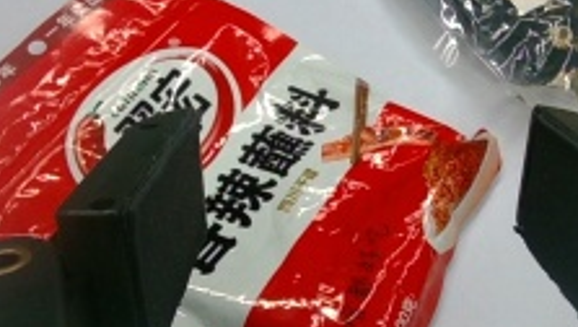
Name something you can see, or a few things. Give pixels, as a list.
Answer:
- red sachet (208, 185)

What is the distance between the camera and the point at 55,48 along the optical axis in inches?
10.33

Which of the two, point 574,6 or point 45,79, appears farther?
point 574,6

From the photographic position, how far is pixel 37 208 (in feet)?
0.737

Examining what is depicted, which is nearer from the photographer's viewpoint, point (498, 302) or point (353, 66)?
point (498, 302)

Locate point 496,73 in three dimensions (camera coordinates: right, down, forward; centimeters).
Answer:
(10.2, -4.4, 26.9)

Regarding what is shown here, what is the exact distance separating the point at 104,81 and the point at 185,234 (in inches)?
7.16

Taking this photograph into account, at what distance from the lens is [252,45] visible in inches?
10.99

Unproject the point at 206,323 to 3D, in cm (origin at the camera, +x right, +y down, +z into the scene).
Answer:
(-2.9, 5.7, 20.1)

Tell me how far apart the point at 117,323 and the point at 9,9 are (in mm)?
280

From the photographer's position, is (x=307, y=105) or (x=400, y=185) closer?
(x=400, y=185)

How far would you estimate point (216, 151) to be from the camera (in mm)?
250

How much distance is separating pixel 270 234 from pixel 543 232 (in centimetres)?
13.2

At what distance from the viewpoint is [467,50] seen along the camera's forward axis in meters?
0.280

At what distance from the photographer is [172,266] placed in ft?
0.297

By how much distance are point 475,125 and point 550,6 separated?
0.254 feet

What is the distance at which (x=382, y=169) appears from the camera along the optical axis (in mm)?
237

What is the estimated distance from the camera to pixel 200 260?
0.697 feet
